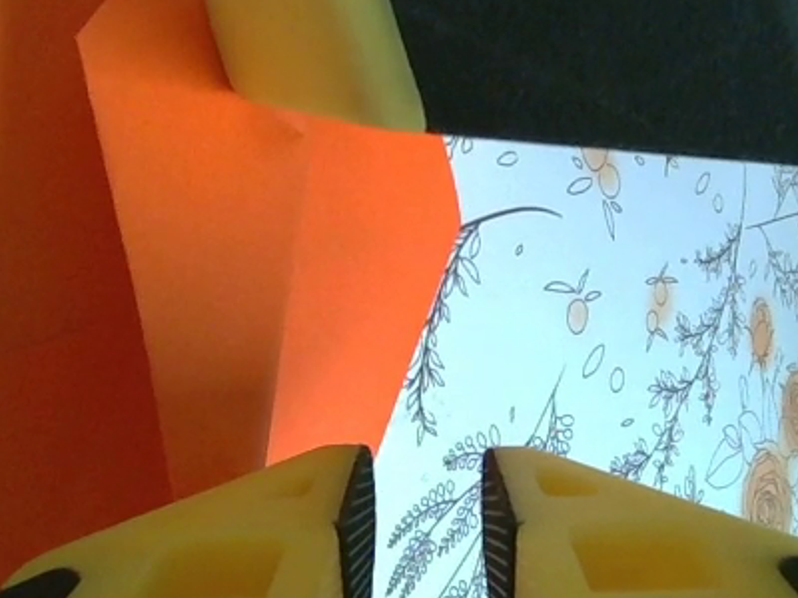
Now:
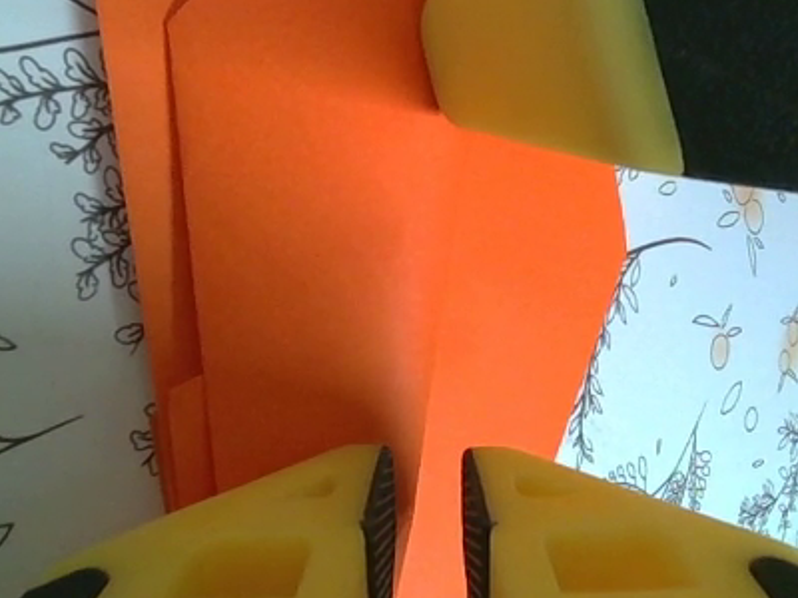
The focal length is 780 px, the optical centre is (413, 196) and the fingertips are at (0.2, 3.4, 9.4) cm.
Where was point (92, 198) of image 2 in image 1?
out of view
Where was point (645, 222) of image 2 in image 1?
[483, 193]
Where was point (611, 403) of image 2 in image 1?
[454, 375]
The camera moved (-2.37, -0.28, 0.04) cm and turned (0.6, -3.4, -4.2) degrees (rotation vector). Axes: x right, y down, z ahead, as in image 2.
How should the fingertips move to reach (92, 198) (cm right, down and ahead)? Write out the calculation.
In image 1: out of view, so can't triangulate
Depth ≈ 8.6 cm
Right of the camera = (x − centre x) × depth ÷ focal length = (92 − 413) × 8.6 ÷ 780 = -3.5 cm
Down from the camera = (y − centre y) × depth ÷ focal length = (198 − 196) × 8.6 ÷ 780 = 0.0 cm
From the fingertips = (right, down, depth) − fingertips = (-3.5, 0.0, 8.6) − (0.2, 3.4, 9.4) = (-3.7, -3.4, -0.8) cm
If I closed now, would that point be between the fingertips? no
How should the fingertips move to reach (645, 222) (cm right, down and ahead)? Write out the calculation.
In image 1: (483, 193)
Lens distortion: small
Without the rotation = (483, 193) rotated by (-0.6, 3.4, 4.2) degrees = (530, 208)
Shift in x = 530 − 645 = -115 px
Pixels from centre = 530 − 413 = 117 px
Depth = (focal length × move right − pixels from centre × move ahead) ÷ shift = (780 × (-2.37) − 117 × 0.04) ÷ (-115) = (-1848.6 − 4.68) ÷ (-115) = -1853.28 ÷ (-115) = 16.1 cm
Right of the camera = (x − centre x) × depth ÷ focal length = (645 − 413) × 16.1 ÷ 780 = 4.8 cm
Down from the camera = (y − centre y) × depth ÷ focal length = (222 − 196) × 16.1 ÷ 780 = 0.5 cm
From the fingertips = (right, down, depth) − fingertips = (4.8, 0.5, 16.1) − (0.2, 3.4, 9.4) = (4.6, -2.9, 6.7) cm
If I closed now, would that point be between the fingertips? no
